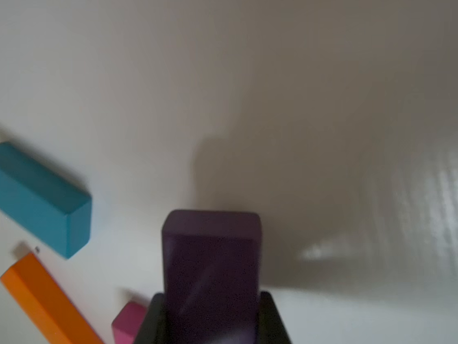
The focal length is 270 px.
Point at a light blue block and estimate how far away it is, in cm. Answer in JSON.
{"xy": [44, 203], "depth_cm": 12.2}
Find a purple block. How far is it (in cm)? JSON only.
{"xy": [212, 242], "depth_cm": 8.1}
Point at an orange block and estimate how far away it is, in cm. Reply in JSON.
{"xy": [33, 288], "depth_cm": 17.0}
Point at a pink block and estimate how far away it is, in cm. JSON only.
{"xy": [127, 321], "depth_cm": 13.8}
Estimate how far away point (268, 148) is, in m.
0.087
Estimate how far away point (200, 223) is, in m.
0.086
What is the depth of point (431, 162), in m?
0.071
